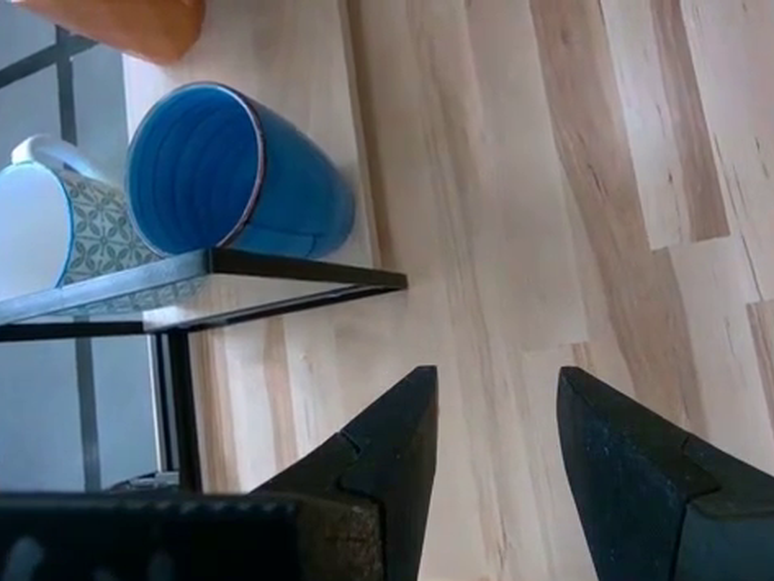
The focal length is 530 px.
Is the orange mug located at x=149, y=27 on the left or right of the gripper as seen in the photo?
left
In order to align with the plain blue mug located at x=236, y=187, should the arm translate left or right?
left
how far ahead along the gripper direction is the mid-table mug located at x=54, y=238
about 175 mm
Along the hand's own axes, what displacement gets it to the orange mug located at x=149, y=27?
221 mm to the left; 108 mm up; 302 mm forward
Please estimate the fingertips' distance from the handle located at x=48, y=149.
about 335 mm
